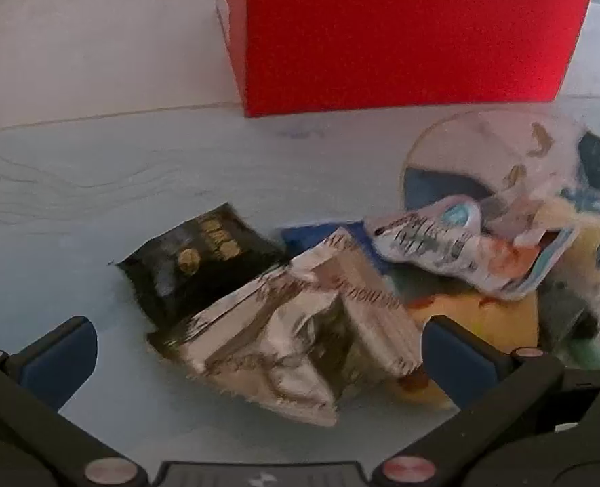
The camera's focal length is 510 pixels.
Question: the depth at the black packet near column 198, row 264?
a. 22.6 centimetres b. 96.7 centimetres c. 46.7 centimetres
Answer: a.

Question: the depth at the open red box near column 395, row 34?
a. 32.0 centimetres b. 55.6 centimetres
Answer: a.

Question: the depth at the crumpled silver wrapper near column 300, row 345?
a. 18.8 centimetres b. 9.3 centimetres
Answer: a.

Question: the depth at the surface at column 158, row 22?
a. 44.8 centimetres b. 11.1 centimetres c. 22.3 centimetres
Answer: a.

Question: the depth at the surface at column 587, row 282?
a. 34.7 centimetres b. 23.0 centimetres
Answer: b.

